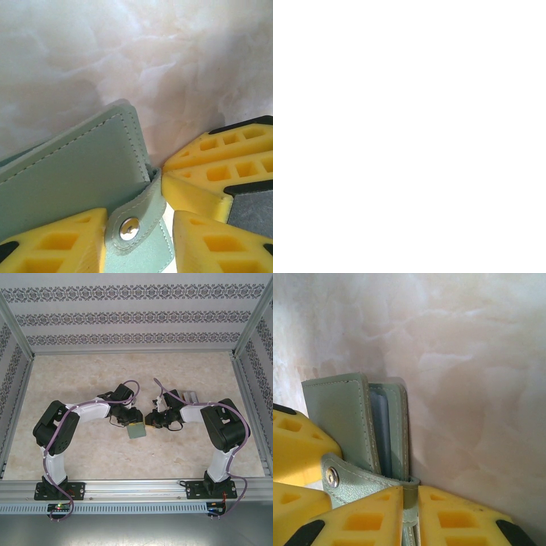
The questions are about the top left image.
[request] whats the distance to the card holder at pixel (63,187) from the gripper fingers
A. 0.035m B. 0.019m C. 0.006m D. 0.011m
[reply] A
